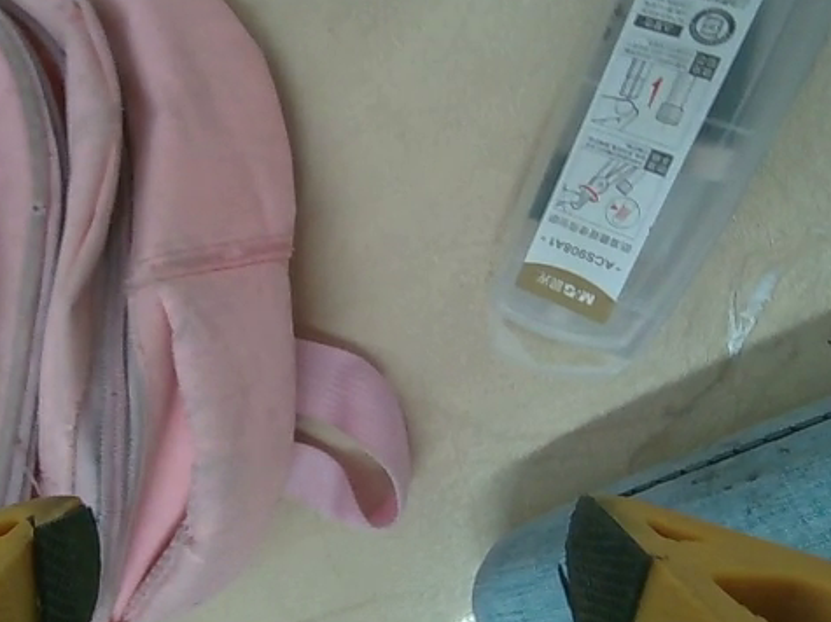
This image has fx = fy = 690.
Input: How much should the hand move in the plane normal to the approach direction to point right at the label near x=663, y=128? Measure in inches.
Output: 2.9 right / 1.3 up
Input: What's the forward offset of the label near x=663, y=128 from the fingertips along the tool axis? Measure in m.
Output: 0.086
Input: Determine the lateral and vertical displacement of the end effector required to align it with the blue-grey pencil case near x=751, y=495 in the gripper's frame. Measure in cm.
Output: 9.0 right / 3.5 down
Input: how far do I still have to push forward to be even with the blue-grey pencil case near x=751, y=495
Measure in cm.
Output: 4.3
